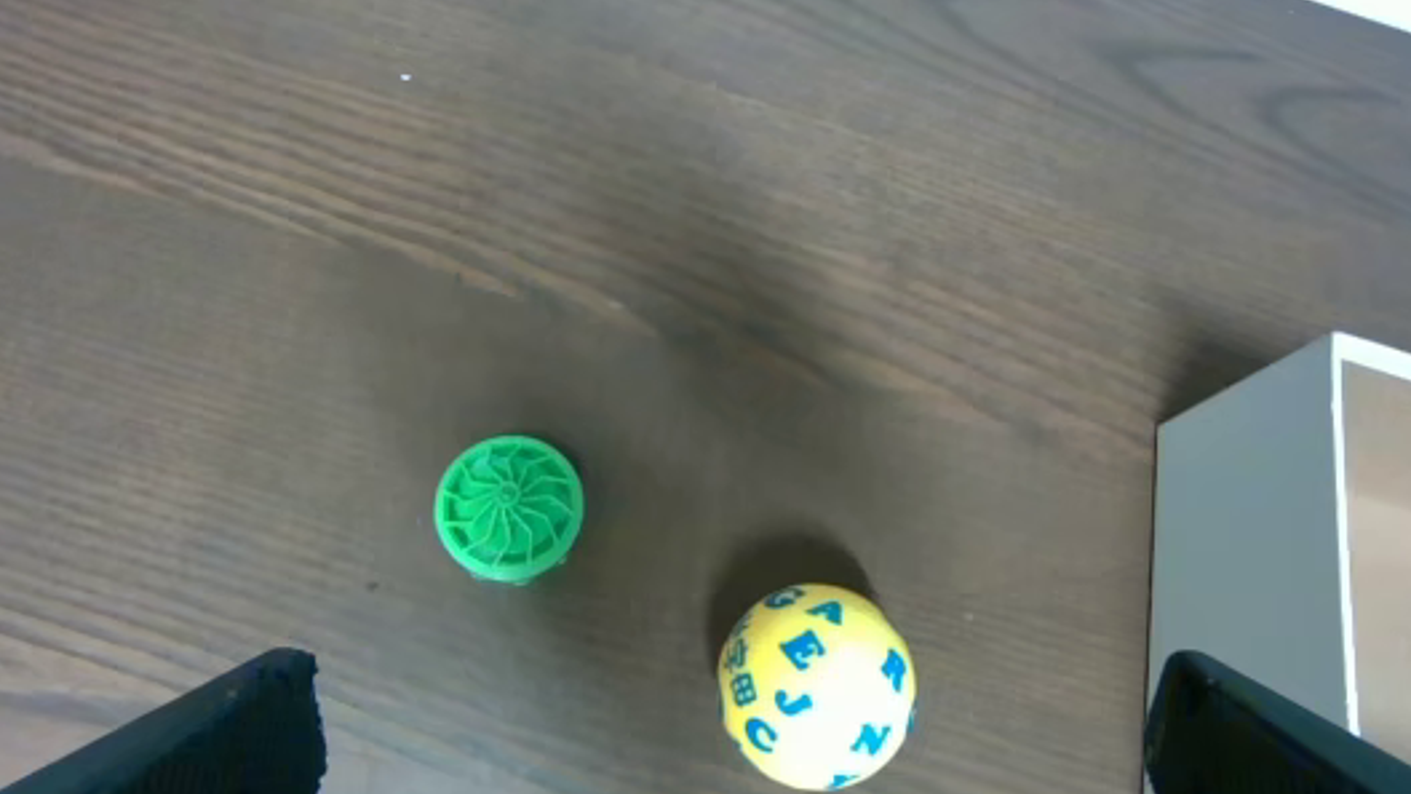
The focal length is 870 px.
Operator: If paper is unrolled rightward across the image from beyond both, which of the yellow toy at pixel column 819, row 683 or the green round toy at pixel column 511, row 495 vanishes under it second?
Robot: the yellow toy
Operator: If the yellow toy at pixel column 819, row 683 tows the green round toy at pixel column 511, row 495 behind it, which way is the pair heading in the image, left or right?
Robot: right
